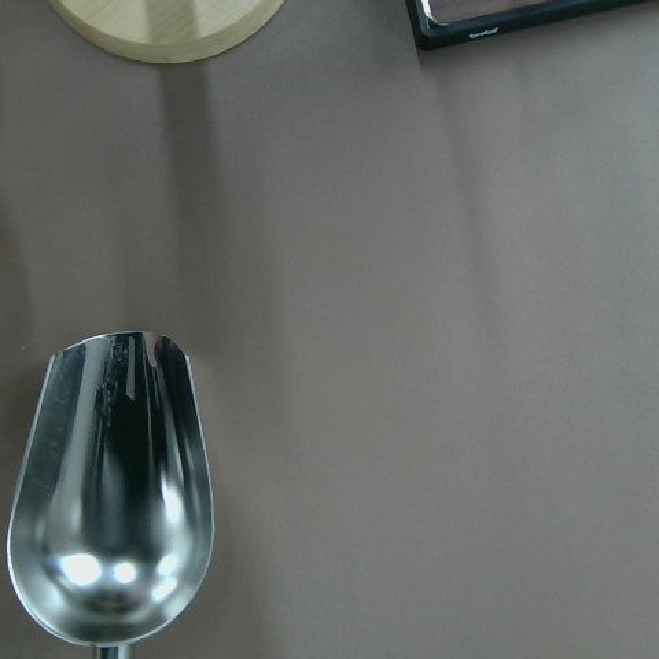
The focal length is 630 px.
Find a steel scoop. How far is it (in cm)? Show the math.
Position in the image: (111, 525)
Endpoints: (20, 475), (211, 512)
Apparent span = sqrt((211 - 20)^2 + (512 - 475)^2) = 195 px
Actual span: about 9.5 cm
Distance from the camera = focal length * actual span / apparent span = 630 * 9.5 / 195 = 30.7 cm
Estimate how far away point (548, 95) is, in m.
0.35
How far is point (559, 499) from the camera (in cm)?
34.6
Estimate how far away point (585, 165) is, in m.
0.35
